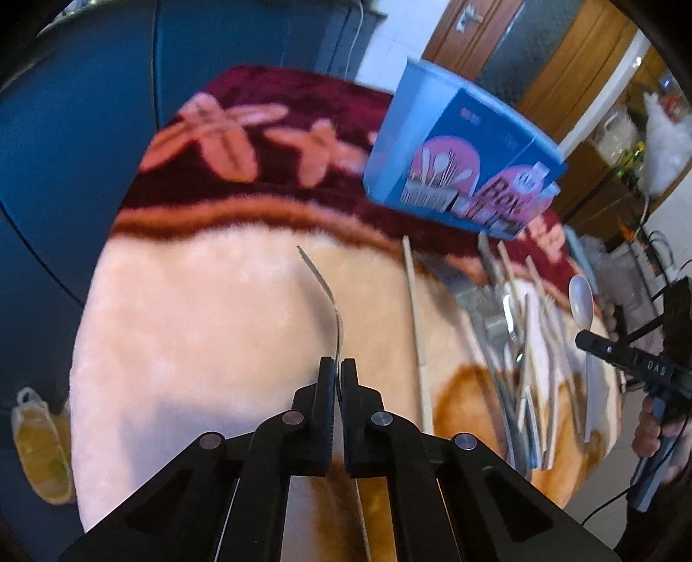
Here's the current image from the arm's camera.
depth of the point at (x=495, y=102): 11.4 centimeters
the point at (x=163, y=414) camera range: 9.7 centimeters
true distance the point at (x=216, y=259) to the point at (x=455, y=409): 16.5 centimeters
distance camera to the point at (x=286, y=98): 25.2 centimeters
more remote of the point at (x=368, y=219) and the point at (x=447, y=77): the point at (x=368, y=219)
